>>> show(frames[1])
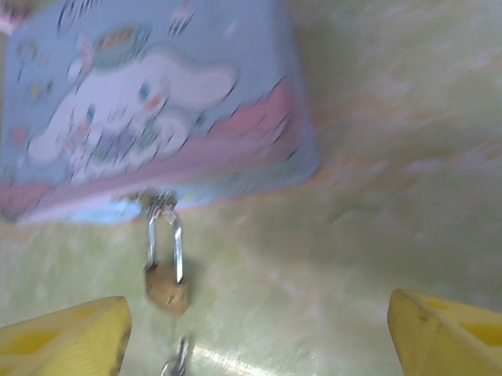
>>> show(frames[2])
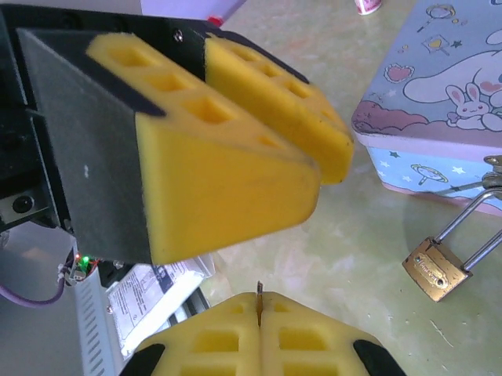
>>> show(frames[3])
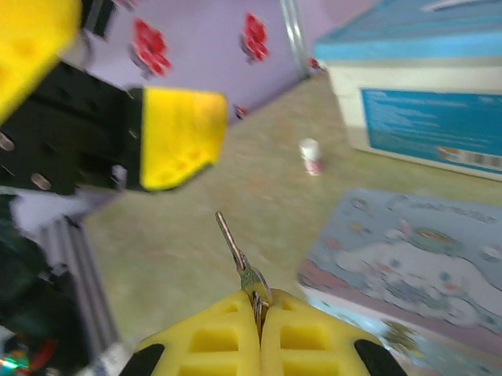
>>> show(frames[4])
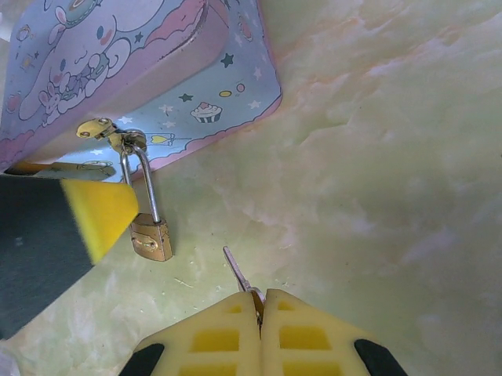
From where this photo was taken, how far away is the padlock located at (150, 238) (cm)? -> Roughly 18.7 centimeters
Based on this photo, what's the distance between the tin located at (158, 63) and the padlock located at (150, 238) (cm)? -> Roughly 10.5 centimeters
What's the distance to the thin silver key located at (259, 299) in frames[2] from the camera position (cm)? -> Roughly 8.4 centimeters
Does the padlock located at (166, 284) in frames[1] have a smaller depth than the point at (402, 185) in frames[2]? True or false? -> True
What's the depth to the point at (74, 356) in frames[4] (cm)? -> Roughly 22.9 centimeters
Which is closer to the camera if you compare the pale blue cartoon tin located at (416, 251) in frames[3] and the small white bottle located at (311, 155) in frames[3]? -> The pale blue cartoon tin
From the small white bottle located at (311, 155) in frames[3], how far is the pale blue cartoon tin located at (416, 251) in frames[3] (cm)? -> Roughly 25.0 centimeters
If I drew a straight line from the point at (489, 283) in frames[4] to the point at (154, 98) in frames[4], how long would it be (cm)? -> Roughly 16.1 centimeters
